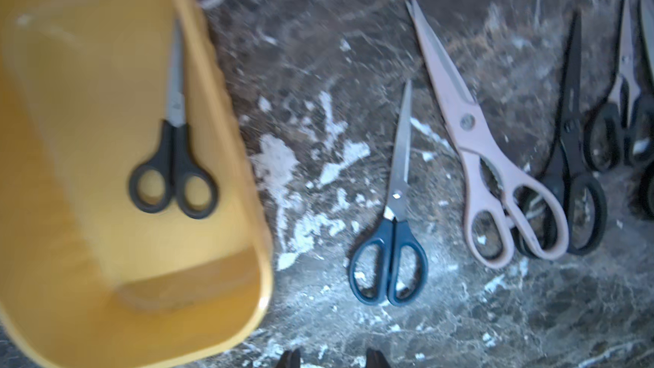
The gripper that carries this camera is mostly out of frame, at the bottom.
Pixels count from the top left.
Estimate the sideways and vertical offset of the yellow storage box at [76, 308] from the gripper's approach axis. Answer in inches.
7.6 inches left, then 2.1 inches down
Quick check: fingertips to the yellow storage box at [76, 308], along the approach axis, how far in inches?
around 3.1 inches
